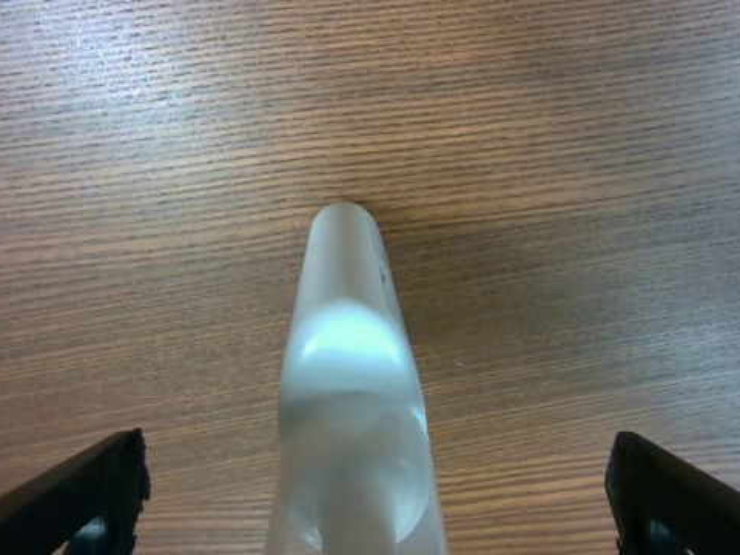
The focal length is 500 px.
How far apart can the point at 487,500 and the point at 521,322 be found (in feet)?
0.323

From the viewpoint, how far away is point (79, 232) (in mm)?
187

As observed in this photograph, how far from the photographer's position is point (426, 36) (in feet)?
0.541

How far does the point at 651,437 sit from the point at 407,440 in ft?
0.639

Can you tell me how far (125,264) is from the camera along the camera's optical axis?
0.193m

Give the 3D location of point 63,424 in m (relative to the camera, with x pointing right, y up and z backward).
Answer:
(-0.134, -0.064, -0.220)

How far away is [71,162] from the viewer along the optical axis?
0.584 feet

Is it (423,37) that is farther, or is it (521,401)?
(521,401)

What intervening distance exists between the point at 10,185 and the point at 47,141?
0.023m

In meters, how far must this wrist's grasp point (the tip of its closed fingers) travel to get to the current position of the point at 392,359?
0.018

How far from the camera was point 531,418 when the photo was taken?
0.226 metres

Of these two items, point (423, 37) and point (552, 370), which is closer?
point (423, 37)

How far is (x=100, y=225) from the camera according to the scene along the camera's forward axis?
0.187 meters

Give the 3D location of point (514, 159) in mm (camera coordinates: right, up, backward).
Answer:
(53, 43, -181)

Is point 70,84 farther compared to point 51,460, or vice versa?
point 51,460

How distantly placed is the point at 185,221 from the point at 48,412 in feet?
0.362

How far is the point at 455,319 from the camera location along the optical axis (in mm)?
205

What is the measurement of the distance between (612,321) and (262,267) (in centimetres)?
14.6

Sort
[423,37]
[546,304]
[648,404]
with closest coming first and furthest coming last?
[423,37] → [546,304] → [648,404]

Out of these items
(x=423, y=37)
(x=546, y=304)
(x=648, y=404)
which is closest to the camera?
(x=423, y=37)

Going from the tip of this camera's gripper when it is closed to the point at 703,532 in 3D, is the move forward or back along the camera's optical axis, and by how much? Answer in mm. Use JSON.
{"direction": "back", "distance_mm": 28}

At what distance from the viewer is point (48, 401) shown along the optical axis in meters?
0.215

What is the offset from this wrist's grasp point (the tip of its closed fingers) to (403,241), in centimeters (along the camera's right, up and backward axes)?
(1.2, 4.8, -9.7)

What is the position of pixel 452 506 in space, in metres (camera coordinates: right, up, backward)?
(0.041, -0.113, -0.245)

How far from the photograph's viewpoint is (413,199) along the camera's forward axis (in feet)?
0.609

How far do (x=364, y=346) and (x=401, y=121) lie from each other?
0.343 ft

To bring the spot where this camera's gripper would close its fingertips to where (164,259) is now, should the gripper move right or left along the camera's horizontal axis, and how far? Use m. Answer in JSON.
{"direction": "left", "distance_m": 0.080}
